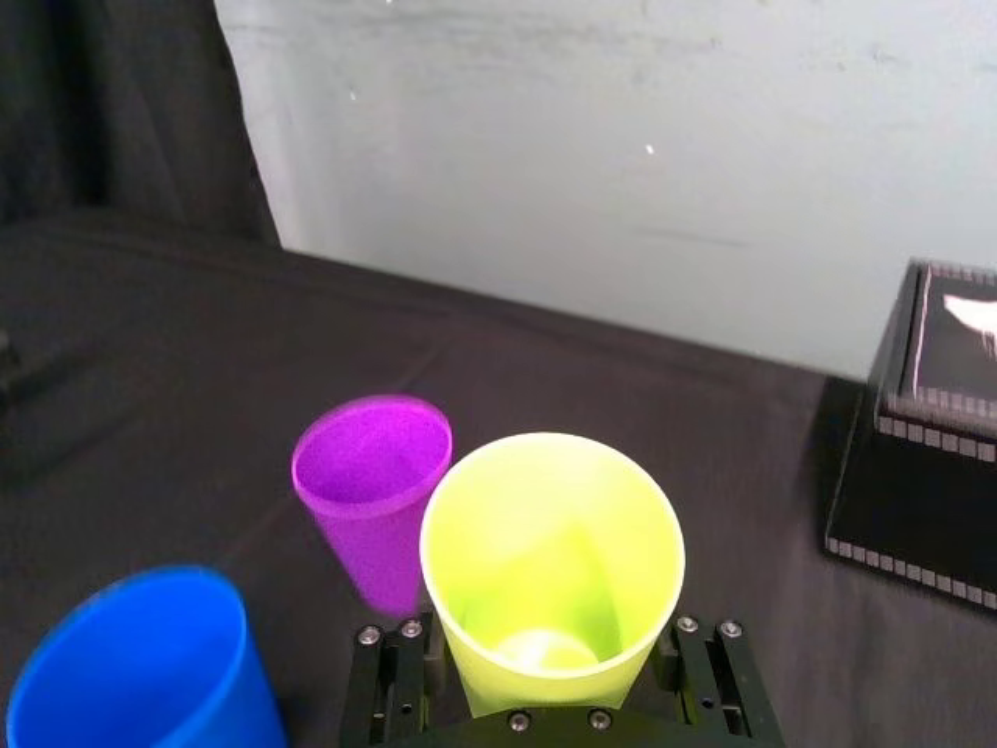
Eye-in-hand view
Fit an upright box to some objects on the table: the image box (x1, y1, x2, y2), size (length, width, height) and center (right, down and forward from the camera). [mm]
purple cup: [291, 396, 452, 616], [63, 59, 83], [-49, 63, 269] mm

